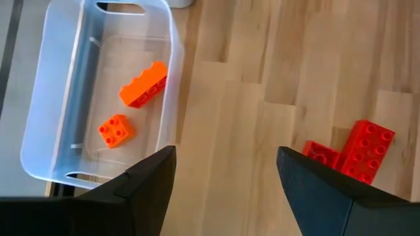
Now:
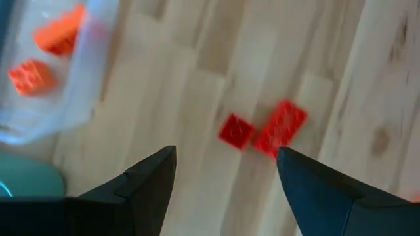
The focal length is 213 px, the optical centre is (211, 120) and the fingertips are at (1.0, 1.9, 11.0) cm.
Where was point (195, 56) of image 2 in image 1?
[262, 91]
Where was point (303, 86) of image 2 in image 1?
[379, 104]
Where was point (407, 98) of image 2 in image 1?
out of view
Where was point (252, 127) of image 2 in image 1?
[335, 153]
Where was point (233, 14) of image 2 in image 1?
[293, 46]
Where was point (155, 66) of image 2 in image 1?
[225, 105]
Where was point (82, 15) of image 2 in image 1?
[163, 70]
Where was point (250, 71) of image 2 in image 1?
[320, 97]
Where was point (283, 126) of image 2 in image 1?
[370, 147]
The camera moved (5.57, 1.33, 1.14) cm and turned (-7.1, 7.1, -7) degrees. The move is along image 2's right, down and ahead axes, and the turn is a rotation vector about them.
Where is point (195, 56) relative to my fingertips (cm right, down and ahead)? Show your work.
Same point in image 1: (262, 91)
Lens distortion: small
With the camera's turn undone = (262, 91) rotated by (7.1, -7.1, 7) degrees = (240, 69)
Shift in x = 240 - 195 = 45 px
Pixels from centre = 240 - 211 = 29 px
Depth = (focal length * move right - pixels from centre * move ahead) / shift = (213 * 5.57 - 29 * 1.14) / 45 = (1186.41 - 33.06) / 45 = 1153.35 / 45 = 25.6 cm
Right of the camera = (x - centre x) * depth / focal length = (195 - 211) * 25.6 / 213 = -1.9 cm
Down from the camera = (y - centre y) * depth / focal length = (56 - 120) * 25.6 / 213 = -7.7 cm
Offset = (right, down, depth) - fingertips = (-1.9, -7.7, 25.6) - (1.0, 1.9, 11.0) = (-2.9, -9.6, 14.6) cm
Between the fingers? no
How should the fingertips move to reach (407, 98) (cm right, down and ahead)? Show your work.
Same point in image 1: out of view, so can't triangulate
Estimated depth: about 24.3 cm
Right of the camera: about 22.6 cm
Down from the camera: about -2.5 cm
Offset = (right, down, depth) - fingertips = (22.6, -2.5, 24.3) - (1.0, 1.9, 11.0) = (21.6, -4.4, 13.3) cm
Between the fingers? no
